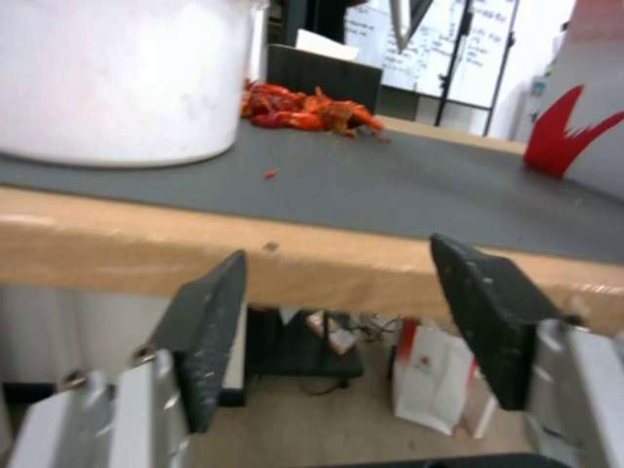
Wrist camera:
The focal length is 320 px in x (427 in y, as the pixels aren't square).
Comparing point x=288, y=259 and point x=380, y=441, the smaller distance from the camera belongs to point x=288, y=259.
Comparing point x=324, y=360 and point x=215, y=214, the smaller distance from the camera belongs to point x=215, y=214.
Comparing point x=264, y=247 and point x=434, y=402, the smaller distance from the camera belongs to point x=264, y=247.
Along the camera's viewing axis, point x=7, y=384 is 36 inches out.
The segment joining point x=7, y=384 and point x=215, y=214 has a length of 47 inches.
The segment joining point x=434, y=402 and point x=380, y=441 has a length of 8 inches.
